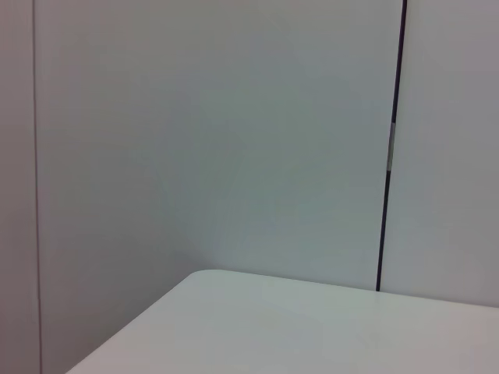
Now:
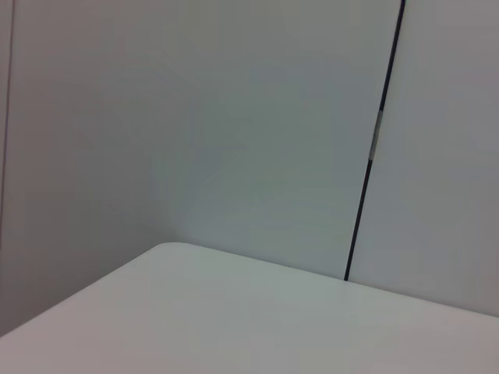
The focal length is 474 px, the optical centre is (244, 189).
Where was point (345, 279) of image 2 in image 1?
[378, 289]
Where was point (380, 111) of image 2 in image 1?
[393, 123]
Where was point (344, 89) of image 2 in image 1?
[355, 106]
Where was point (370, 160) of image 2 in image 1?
[388, 171]
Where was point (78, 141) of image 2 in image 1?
[105, 181]
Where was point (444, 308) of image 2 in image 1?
[479, 309]
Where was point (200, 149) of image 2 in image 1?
[222, 177]
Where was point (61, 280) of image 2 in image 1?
[101, 317]
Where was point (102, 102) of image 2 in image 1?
[125, 142]
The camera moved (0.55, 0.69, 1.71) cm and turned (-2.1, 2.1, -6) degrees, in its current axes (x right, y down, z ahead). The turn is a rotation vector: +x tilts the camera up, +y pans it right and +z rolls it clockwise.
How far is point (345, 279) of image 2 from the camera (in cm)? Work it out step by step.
In image 1: (378, 289)
Lens distortion: small
Corrected for the turn = (378, 289) rotated by (2.1, -2.1, 6) degrees = (348, 282)
Shift in x = 348 − 345 = 3 px, too small to triangulate
Estimated depth ≈ 47.6 cm
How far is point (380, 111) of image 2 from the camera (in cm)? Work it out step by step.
In image 1: (393, 123)
Lens distortion: small
Corrected for the turn = (393, 123) rotated by (2.1, -2.1, 6) degrees = (382, 121)
Shift in y = 121 − 111 = 10 px
Pixels from centre = 121 − 189 = -68 px
Depth = (focal length × move down − pixels from centre × move ahead) / shift = (474 × 0.69 − (-68) × 1.71) / 10 = (327.06 − (-116.28)) / 10 = 443.34 / 10 = 44.3 cm
